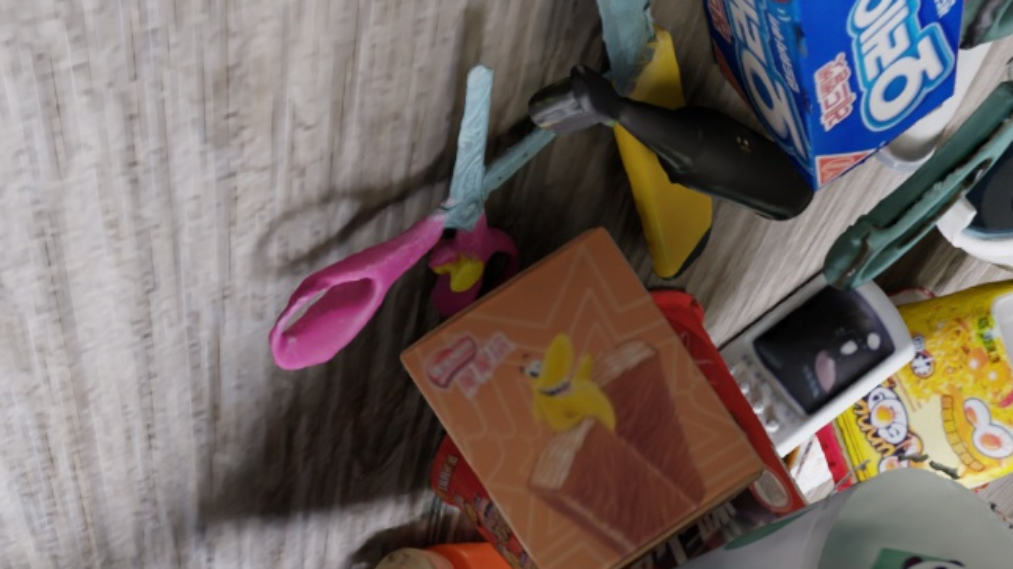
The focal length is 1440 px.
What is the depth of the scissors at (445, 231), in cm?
41.5
